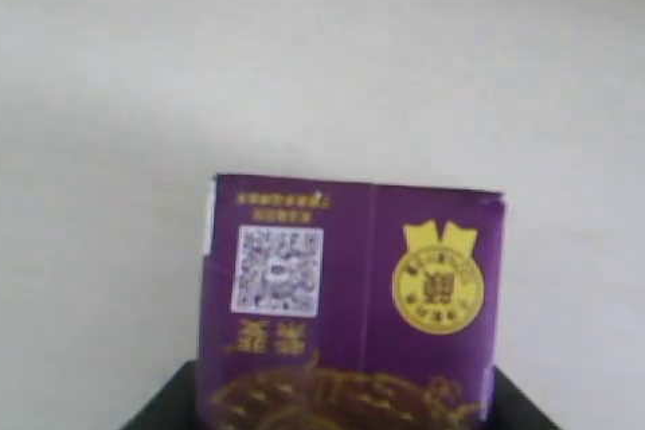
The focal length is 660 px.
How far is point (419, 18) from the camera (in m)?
0.143
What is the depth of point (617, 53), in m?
0.142
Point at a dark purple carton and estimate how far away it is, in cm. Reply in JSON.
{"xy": [350, 293], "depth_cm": 9.0}
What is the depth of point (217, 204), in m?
0.091
